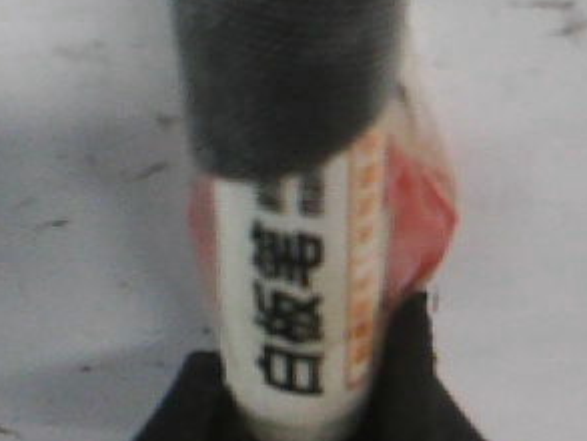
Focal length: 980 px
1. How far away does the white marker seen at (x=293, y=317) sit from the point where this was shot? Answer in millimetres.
Approximately 94mm.
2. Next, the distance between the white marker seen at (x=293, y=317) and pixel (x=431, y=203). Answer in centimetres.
I get 2.5cm.
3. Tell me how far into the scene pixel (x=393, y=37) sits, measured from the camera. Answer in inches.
Maybe 3.3in.
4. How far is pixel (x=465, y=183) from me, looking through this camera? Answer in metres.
Estimated at 0.113m.
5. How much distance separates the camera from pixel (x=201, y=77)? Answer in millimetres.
82mm from the camera.
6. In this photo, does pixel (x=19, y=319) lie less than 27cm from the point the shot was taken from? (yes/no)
Yes
